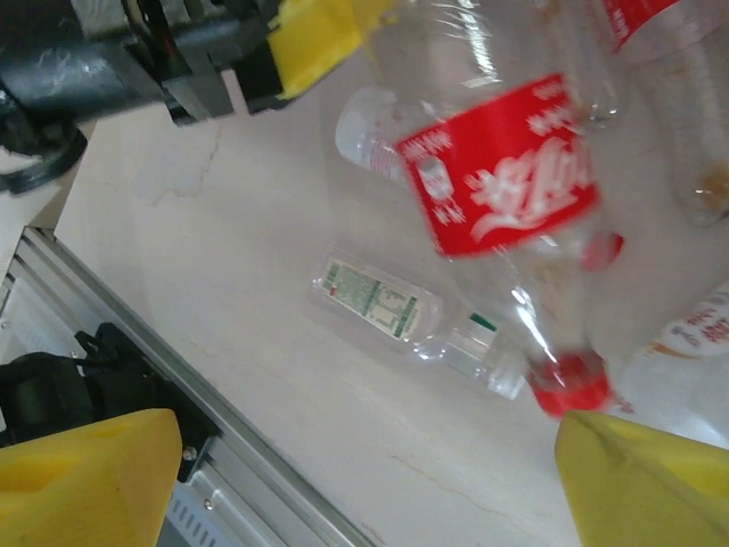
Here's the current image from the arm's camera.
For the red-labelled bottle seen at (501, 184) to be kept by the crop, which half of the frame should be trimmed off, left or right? left
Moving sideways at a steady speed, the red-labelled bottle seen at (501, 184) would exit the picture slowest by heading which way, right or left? left
